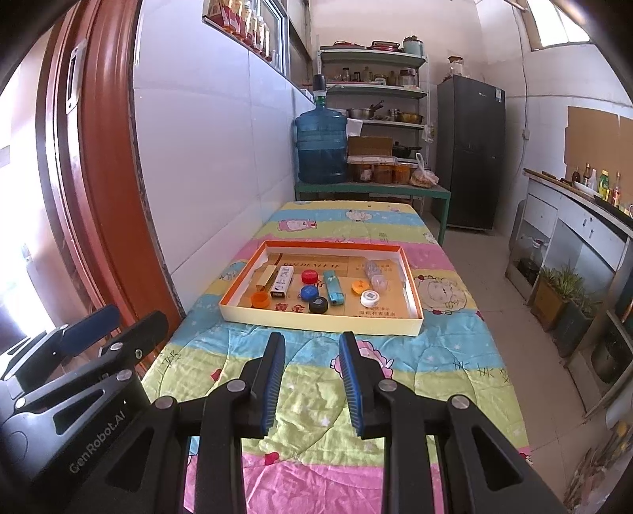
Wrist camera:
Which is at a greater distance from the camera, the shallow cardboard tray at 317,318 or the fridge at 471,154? the fridge
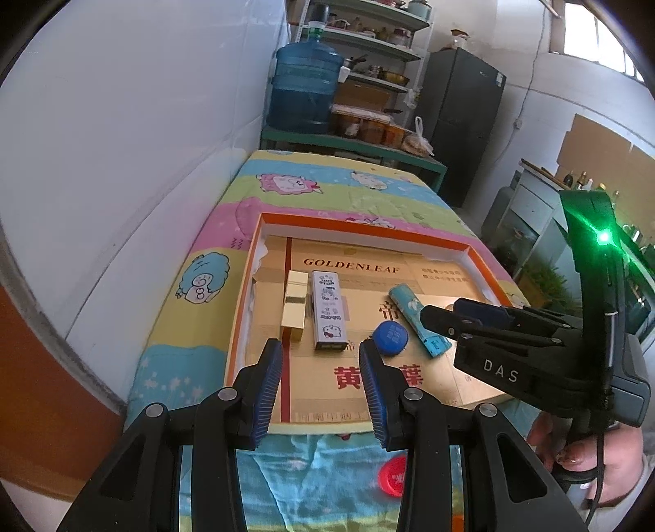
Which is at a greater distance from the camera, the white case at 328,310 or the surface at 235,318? the white case at 328,310
